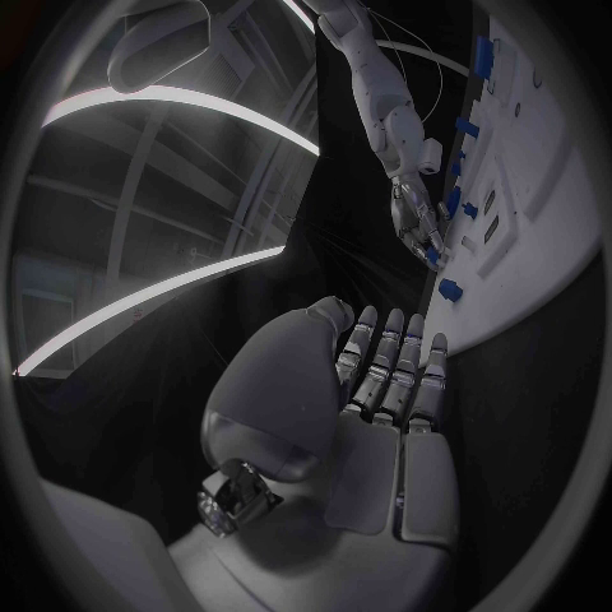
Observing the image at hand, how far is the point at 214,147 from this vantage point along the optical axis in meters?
1.470

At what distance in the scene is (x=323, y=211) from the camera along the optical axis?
4.596ft

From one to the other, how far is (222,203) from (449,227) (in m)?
2.320

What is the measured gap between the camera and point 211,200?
176.7cm

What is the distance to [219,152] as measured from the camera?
1.544m

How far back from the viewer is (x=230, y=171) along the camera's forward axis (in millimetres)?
1766

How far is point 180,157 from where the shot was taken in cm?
123.3

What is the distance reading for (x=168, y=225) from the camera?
1493mm

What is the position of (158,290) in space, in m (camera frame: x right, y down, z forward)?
(-1.143, -0.102, 1.038)

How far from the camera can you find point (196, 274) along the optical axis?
132.8 centimetres

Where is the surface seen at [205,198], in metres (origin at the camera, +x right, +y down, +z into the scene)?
(-1.211, -1.021, 1.698)

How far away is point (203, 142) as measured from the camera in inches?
53.08

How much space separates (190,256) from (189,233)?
24.4 centimetres

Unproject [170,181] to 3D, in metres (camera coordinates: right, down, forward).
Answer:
(-1.418, -1.024, 1.274)

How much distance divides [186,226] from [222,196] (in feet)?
1.714
